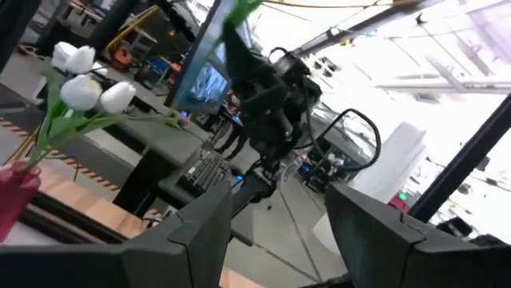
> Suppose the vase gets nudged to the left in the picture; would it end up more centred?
no
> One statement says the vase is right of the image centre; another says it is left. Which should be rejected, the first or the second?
the first
